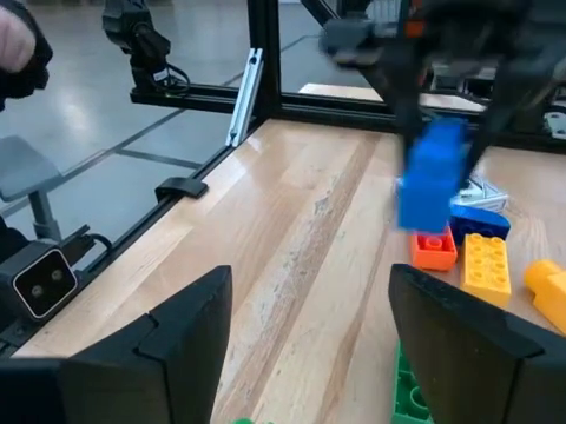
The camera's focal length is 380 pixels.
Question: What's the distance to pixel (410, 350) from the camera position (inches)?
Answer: It's 3.7 inches away.

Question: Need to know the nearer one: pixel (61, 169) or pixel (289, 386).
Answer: I'd say pixel (289, 386).

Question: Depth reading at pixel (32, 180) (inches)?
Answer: Roughly 19.3 inches.

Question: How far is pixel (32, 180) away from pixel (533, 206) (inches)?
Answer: About 23.6 inches.

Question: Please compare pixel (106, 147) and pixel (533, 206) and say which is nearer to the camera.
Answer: Pixel (533, 206) is closer.

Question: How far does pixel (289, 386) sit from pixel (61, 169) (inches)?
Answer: It's about 93.9 inches.

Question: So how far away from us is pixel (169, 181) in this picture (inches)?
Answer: About 17.9 inches from the camera.

